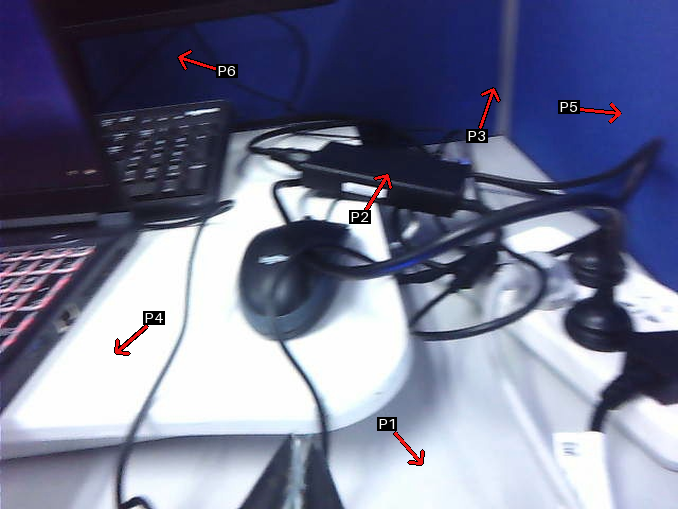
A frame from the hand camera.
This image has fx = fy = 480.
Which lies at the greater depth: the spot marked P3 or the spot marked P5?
The spot marked P3

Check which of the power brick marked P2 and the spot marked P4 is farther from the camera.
The power brick marked P2

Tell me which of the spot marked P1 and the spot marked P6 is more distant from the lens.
The spot marked P6

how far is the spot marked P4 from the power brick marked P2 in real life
225 mm

